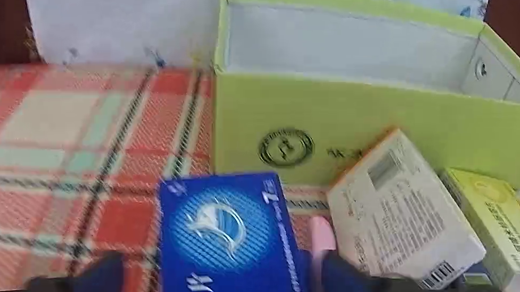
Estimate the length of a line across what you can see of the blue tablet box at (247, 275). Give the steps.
Physical size ≈ 5.8 cm
Edge pixels: (162, 280), (309, 272)
Size in the image = √((309 − 162)² + (280 − 272)²) = 147 px
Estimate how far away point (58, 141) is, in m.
0.301
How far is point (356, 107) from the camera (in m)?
0.230
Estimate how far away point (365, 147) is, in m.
0.253
